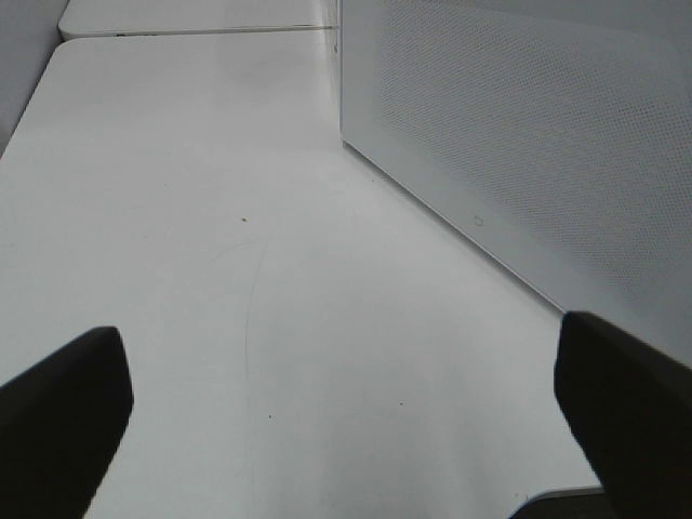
What's the camera depth reading for the table seen at [217, 271]? I need it in millimeters. -> 443 mm
I want the depth gap: how far behind the point at [438, 433] is the point at [228, 205]? I need it in millimeters. -> 137 mm
checking depth order, the point at [469, 289] or the point at [302, 132] nearer the camera? -> The point at [469, 289]
The point at [490, 351] — depth? I need it in millimeters. -> 392 mm
I'd like the distance from the camera to the point at [175, 80]. I need it in millimeters. -> 621 mm
